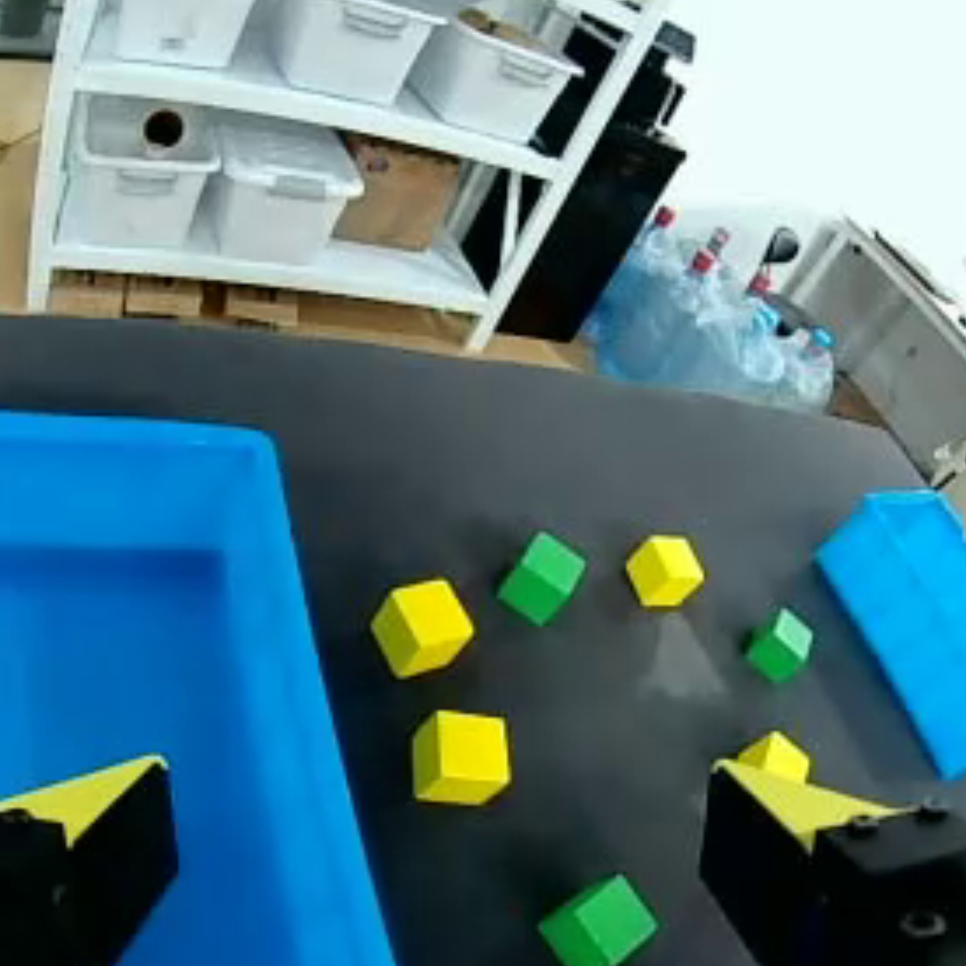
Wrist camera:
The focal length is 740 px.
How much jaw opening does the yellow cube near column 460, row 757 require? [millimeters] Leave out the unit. 37
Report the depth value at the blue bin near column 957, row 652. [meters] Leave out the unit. 0.424
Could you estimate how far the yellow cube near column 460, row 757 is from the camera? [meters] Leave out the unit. 0.279
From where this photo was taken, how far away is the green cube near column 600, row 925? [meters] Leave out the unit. 0.248
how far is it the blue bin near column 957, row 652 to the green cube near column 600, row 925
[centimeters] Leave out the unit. 36.0
